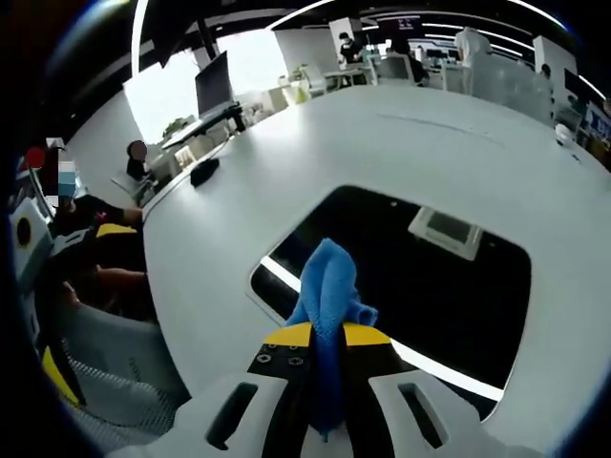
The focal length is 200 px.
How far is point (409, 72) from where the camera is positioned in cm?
130.5

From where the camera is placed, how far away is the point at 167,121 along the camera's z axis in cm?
252.1

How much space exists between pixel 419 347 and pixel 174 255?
1.012ft

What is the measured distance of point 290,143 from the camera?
389 millimetres

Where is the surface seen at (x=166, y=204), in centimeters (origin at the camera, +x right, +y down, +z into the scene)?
(-36.6, -7.1, 38.4)

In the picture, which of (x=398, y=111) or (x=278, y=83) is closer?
(x=398, y=111)

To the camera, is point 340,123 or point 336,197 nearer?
point 336,197

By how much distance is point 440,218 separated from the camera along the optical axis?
6.51 inches

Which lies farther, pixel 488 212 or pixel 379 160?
pixel 379 160

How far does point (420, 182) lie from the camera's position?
0.213 m

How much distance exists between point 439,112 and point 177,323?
674mm

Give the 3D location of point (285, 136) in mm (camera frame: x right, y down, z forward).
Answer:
(-76, -229, 433)

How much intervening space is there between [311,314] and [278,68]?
5567 millimetres

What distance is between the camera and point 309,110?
599 mm

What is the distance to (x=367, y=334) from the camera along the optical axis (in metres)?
0.088

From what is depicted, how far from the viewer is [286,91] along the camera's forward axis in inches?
141.16

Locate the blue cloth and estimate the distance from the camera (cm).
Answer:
(327, 286), 11.4 cm

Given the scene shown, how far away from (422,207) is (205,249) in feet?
0.831
